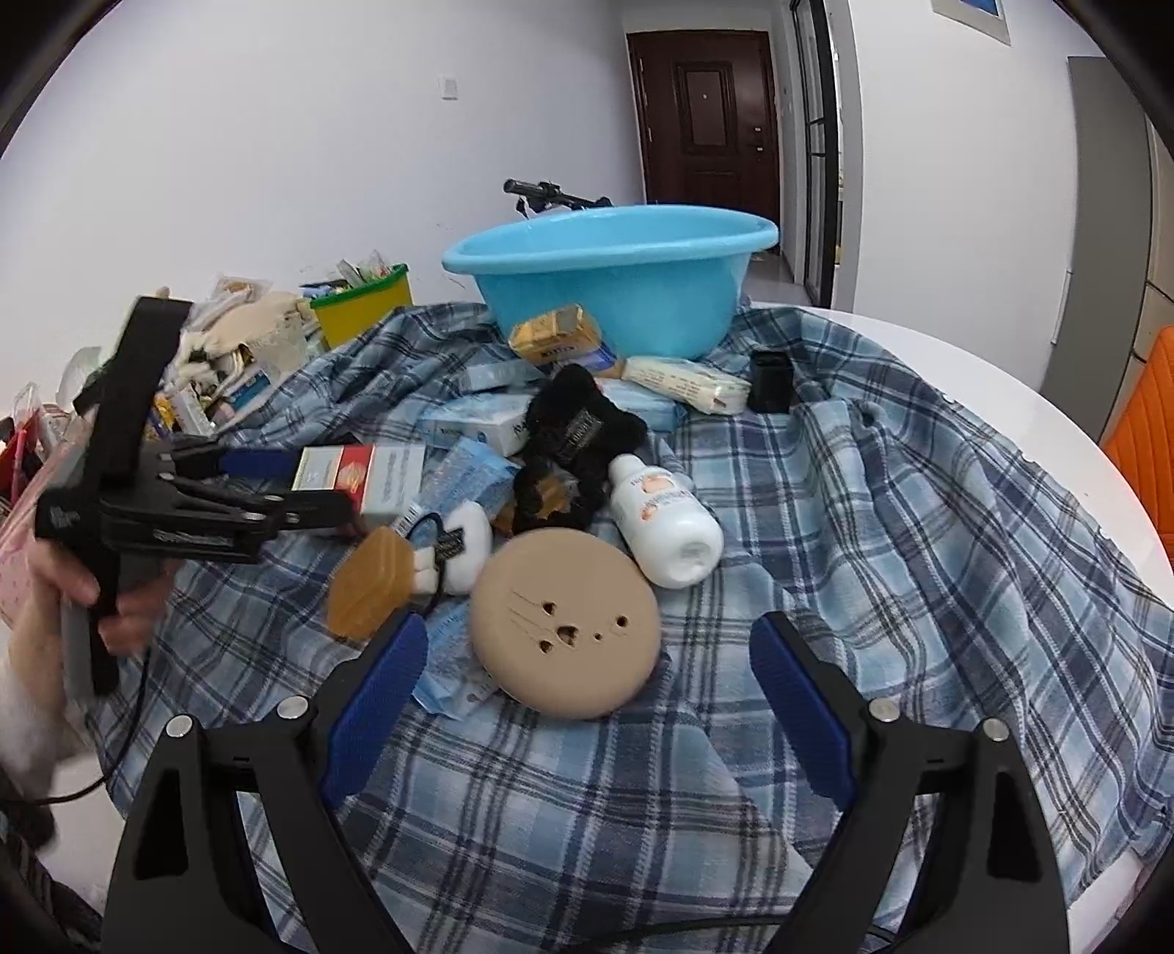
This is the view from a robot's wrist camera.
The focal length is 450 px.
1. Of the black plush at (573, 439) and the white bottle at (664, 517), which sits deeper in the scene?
The black plush.
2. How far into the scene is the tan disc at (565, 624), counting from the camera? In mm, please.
170 millimetres.
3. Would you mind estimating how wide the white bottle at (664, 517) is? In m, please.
0.037 metres.
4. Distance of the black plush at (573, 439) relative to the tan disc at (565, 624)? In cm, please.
11.4 centimetres.
